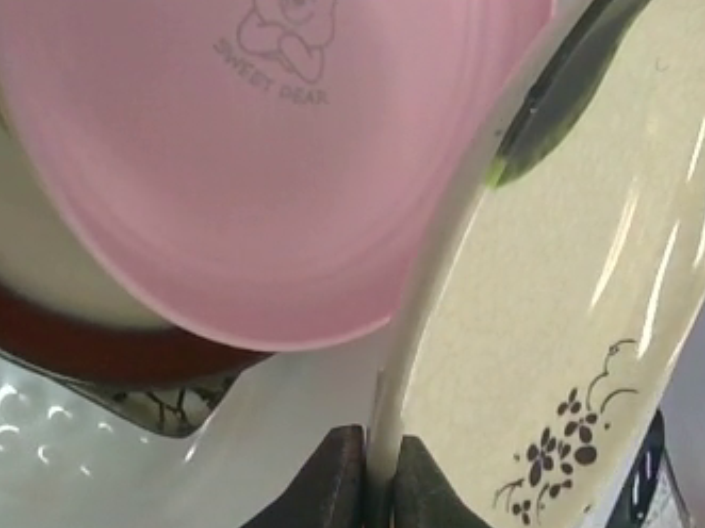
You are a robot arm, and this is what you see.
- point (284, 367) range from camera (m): 0.342
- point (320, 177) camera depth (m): 0.271
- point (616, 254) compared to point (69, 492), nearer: point (616, 254)
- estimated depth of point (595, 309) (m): 0.211
